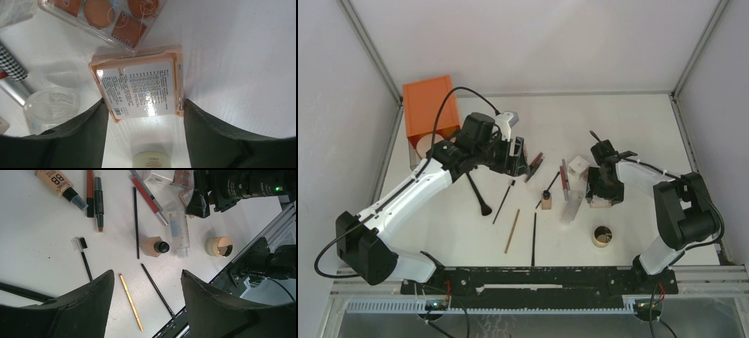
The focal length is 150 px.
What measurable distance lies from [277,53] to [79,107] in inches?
7.00

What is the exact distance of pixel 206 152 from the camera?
0.282 ft

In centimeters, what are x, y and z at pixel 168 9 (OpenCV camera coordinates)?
(1.3, -4.8, 9.9)

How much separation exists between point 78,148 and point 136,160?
0.508ft

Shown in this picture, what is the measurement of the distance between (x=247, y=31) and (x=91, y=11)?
105mm

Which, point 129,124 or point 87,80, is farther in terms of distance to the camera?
point 129,124

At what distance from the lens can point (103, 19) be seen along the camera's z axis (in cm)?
9.7

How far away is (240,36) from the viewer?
10.9 centimetres

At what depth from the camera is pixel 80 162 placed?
0.253 feet

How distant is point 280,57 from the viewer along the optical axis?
11.8cm

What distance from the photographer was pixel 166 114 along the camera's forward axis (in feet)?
0.455

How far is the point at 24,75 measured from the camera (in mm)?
128

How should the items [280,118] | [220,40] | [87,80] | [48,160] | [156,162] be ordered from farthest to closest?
[156,162], [280,118], [87,80], [220,40], [48,160]

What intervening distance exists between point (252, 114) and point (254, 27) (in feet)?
0.318

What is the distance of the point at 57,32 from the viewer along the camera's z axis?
0.356 feet

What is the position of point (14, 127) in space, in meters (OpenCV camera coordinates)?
(-0.154, 0.050, 0.177)

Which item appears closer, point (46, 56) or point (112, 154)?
point (46, 56)

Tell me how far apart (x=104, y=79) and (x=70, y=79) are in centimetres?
4.0

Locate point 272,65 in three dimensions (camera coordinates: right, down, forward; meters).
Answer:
(0.101, -0.015, 0.123)

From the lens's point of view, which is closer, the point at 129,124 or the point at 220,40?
the point at 220,40

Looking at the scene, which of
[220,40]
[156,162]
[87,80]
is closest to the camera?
[220,40]

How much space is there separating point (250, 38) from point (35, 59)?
16.5cm

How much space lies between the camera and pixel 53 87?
139mm
